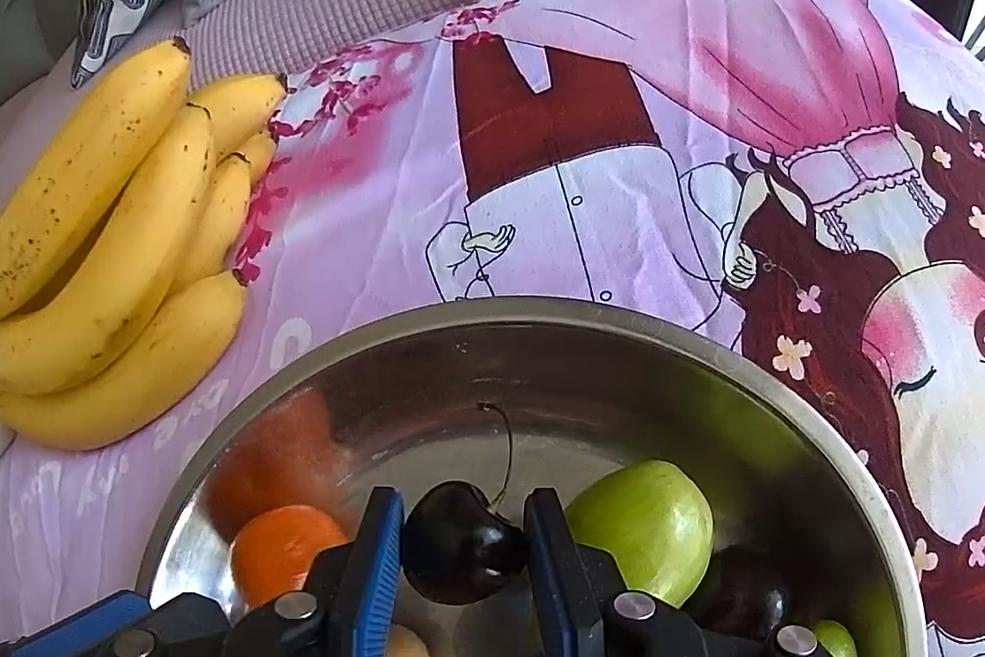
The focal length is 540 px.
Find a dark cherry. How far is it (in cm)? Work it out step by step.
Position in the image: (464, 552)
Edges: (414, 507), (499, 590)
Apparent span = sqrt((499 - 414)^2 + (590 - 507)^2) = 119 px
Actual span: about 2.6 cm
Depth = focal length * actual span / apparent span = 540 * 2.6 / 119 = 11.8 cm
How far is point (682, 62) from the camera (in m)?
0.20
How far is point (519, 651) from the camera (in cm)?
14.1
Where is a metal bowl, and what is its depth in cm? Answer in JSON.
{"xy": [596, 389], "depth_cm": 14.9}
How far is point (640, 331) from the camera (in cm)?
13.3
